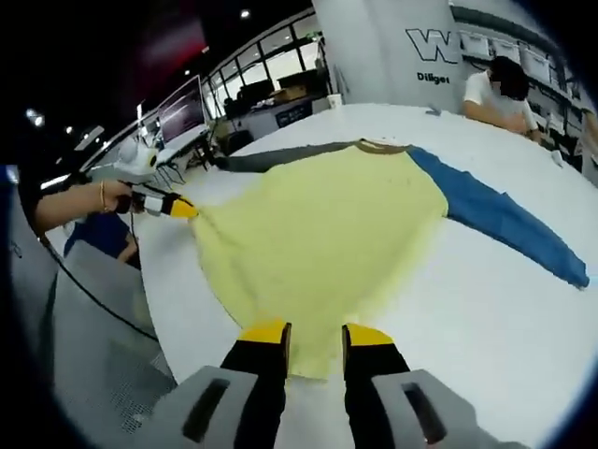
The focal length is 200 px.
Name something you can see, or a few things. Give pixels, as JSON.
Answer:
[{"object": "white cup", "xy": [334, 100]}]

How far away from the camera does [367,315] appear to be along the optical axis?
0.170 metres

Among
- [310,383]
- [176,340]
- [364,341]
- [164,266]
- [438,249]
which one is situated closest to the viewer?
[364,341]

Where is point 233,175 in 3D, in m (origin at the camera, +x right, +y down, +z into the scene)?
(-0.215, -0.165, 0.517)

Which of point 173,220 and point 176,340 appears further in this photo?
point 173,220

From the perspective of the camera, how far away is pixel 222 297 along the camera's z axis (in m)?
0.208

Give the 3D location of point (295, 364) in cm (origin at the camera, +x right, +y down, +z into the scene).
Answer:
(-1.1, 11.3, 14.4)

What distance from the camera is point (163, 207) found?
0.920ft

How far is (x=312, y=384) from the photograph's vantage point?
130 mm

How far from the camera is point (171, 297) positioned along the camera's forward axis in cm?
22.0

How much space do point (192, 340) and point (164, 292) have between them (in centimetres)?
10.7

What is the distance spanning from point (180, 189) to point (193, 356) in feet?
1.843

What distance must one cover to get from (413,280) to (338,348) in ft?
0.354

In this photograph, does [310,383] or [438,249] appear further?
[438,249]

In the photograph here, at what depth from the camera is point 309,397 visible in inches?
4.79

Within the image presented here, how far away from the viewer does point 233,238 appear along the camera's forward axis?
0.853 feet

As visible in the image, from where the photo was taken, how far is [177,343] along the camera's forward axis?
166 millimetres

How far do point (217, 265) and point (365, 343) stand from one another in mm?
216
